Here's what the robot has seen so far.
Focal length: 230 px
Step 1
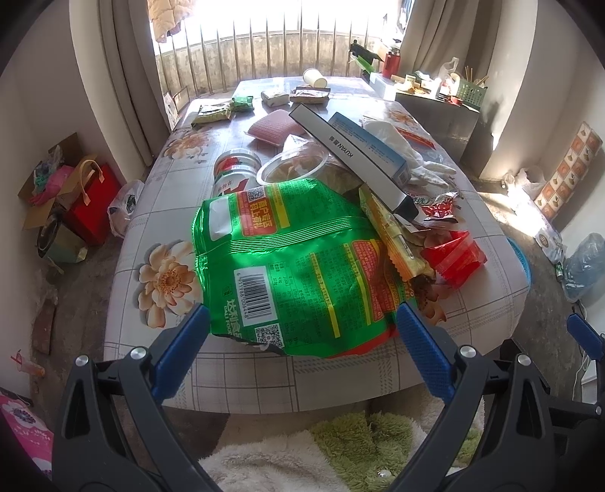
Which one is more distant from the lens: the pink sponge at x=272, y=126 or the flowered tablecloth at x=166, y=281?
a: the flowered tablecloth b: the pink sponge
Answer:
b
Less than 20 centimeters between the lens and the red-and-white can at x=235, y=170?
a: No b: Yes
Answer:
a
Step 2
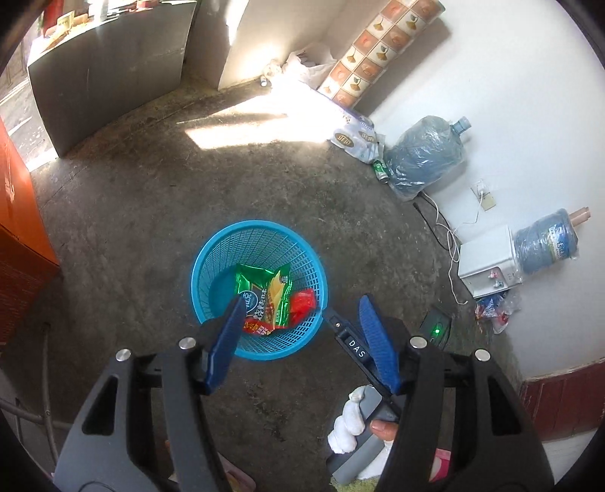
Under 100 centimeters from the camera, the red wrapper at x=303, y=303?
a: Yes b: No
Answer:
a
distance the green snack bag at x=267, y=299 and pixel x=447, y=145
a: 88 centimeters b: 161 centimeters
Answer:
a
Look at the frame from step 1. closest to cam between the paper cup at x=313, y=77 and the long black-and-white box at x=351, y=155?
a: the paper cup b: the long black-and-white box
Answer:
b
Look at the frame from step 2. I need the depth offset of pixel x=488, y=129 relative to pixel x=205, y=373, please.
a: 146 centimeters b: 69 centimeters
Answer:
b
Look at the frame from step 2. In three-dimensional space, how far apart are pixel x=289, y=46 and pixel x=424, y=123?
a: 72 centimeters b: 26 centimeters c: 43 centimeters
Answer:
a
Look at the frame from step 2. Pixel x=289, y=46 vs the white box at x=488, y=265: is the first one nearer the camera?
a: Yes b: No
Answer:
a
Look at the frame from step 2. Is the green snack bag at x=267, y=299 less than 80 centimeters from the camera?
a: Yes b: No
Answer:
a
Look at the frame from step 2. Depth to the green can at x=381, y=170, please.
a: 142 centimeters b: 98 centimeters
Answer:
b
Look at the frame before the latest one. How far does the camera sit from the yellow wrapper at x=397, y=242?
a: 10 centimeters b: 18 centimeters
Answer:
b
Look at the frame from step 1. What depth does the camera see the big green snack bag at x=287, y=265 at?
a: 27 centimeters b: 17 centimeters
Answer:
b
